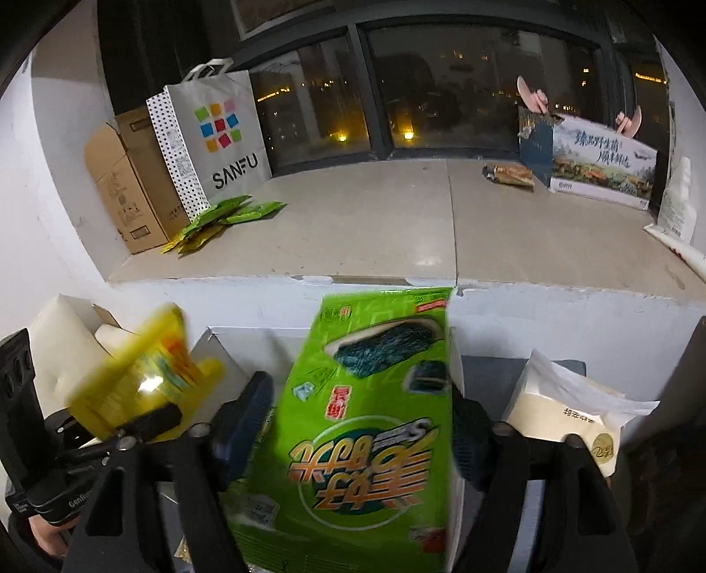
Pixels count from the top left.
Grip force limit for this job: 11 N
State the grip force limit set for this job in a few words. 11 N
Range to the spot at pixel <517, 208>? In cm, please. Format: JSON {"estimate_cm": 35.1}
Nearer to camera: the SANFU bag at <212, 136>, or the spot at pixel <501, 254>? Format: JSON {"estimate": "spot at pixel <501, 254>"}
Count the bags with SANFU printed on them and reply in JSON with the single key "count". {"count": 1}
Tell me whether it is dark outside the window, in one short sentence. Yes, it is dark outside.
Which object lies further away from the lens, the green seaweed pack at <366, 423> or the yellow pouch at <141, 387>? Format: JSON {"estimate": "yellow pouch"}
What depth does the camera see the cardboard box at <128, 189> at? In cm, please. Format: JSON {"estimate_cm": 47.6}
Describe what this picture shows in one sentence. A gripper's dark jaws are around a large green snack pack in front of a windowsill holding a shopping bag, boxes and other packets, with night outside the window.
